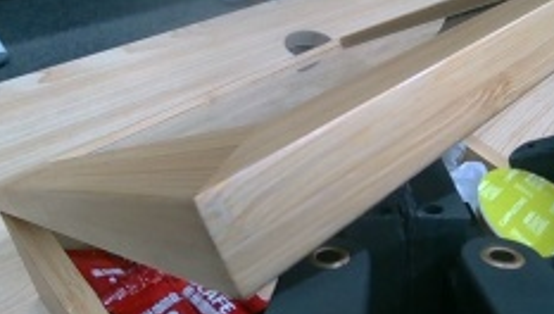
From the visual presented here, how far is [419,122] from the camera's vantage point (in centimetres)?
7.6

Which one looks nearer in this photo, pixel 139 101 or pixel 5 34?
pixel 139 101

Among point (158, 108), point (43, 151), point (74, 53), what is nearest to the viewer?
point (43, 151)

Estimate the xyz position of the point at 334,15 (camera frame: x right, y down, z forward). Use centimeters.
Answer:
(6.0, -14.7, 53.1)

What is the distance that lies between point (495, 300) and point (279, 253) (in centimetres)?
2.7

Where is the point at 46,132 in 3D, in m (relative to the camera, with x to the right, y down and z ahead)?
(-0.162, -0.018, 0.384)

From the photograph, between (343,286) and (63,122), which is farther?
(63,122)

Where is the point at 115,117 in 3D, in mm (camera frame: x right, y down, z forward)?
(-119, -30, 400)

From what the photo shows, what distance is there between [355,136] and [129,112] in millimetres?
359

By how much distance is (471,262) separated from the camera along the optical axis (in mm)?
70

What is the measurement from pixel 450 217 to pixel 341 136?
0.025 metres

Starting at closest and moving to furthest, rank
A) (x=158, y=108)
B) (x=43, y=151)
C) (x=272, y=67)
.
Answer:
(x=43, y=151), (x=158, y=108), (x=272, y=67)

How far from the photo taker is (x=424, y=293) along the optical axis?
0.267ft

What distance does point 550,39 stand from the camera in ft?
0.308

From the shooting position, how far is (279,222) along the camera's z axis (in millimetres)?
64

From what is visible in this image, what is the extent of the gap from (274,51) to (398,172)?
1.369 ft

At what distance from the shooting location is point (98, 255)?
25.3 centimetres

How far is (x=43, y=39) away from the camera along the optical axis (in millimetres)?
1597

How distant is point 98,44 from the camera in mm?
1599

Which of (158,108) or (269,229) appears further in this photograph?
(158,108)

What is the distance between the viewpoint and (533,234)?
189mm

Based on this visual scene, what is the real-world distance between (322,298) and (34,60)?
163.2 centimetres
